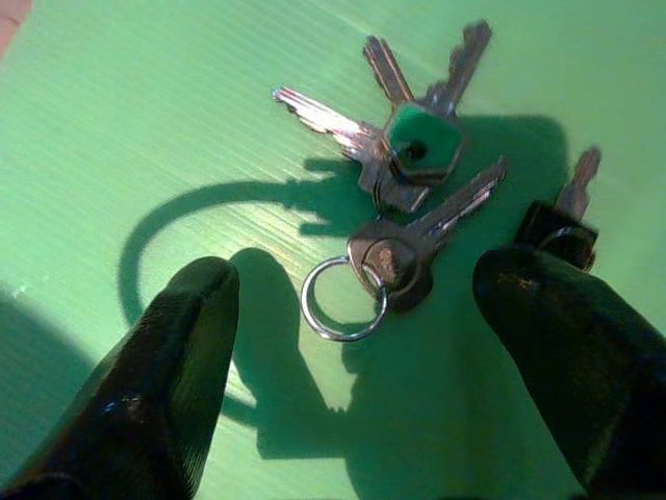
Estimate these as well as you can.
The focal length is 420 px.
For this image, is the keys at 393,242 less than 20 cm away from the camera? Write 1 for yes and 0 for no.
1
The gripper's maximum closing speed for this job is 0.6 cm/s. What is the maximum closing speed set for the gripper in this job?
The maximum closing speed is 0.6 cm/s.
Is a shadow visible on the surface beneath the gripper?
Yes, a dark shadow is visible on the surface.
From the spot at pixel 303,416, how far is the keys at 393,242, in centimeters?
5.2 cm
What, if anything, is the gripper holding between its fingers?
Nothing; the fingers are open.
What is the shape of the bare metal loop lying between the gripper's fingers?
The metal loop is circular.
